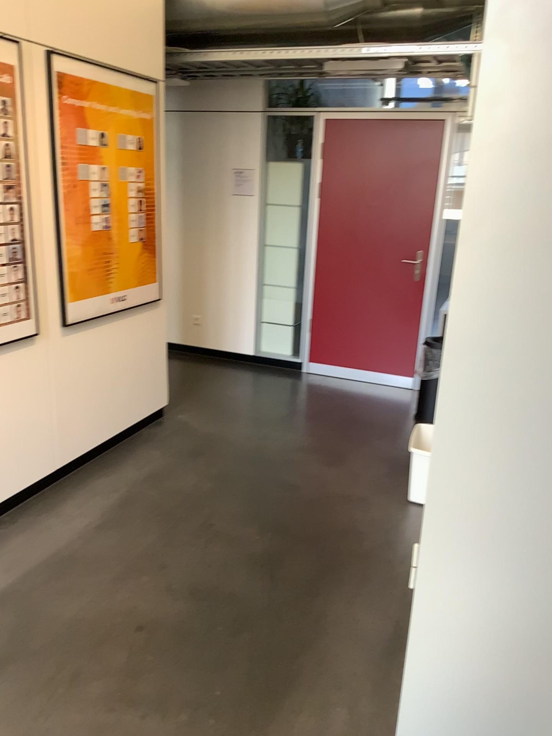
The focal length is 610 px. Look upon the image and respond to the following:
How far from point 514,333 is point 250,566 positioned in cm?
203

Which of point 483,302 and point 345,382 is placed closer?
point 483,302

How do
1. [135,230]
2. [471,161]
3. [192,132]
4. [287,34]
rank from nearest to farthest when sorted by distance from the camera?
1. [471,161]
2. [135,230]
3. [287,34]
4. [192,132]

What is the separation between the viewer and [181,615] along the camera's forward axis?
92.3 inches

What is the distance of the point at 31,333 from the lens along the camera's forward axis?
2965 millimetres

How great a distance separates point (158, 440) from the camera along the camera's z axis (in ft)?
12.6

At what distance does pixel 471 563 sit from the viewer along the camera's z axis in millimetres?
1038

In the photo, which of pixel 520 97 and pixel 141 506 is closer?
pixel 520 97

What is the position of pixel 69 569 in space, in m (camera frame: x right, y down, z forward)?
(-0.87, 0.88, 2.57)

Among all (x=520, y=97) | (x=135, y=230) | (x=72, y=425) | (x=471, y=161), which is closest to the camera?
(x=520, y=97)

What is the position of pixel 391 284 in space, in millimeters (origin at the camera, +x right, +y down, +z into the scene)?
(941, -610, 4953)

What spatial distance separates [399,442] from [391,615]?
1.71 m

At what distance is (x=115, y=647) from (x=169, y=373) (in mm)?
2808

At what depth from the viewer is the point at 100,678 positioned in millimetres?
2014

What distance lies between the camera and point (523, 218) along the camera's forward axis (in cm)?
87

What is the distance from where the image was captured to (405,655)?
117 centimetres

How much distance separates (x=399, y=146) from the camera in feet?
15.6

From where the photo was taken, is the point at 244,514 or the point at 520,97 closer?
the point at 520,97

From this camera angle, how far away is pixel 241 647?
220cm

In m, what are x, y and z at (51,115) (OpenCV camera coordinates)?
(-1.04, -1.14, 2.85)

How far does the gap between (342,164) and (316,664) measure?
384cm

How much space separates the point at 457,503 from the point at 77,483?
2.69 metres

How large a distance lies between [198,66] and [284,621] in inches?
151
